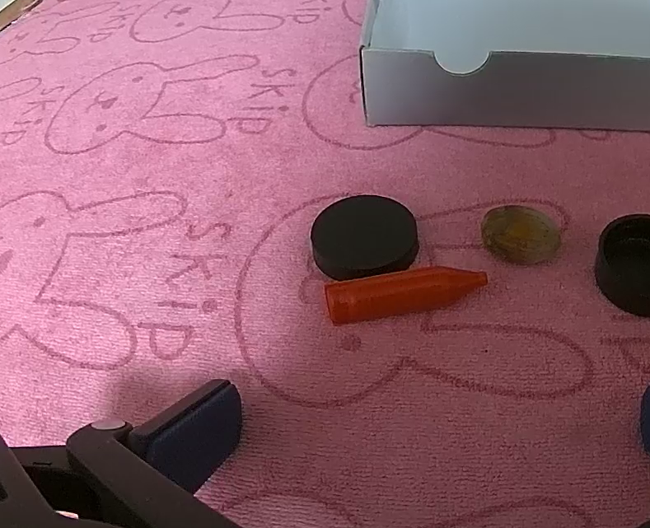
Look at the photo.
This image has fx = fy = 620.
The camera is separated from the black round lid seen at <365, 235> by 19.0 centimeters.
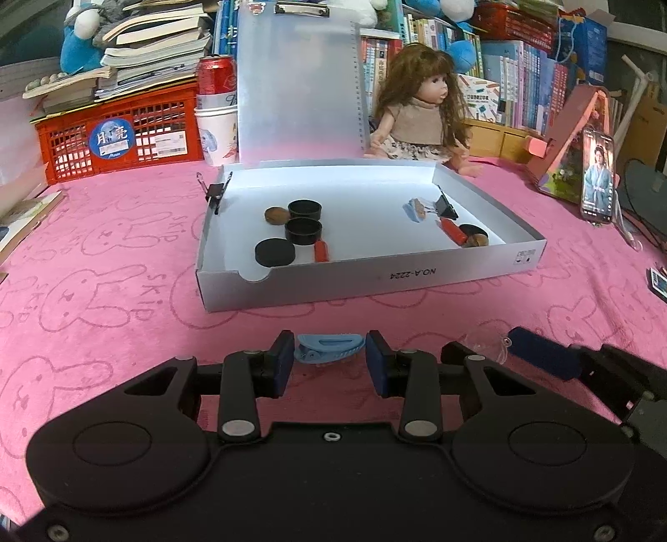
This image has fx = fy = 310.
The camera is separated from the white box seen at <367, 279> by 21.2 centimeters.
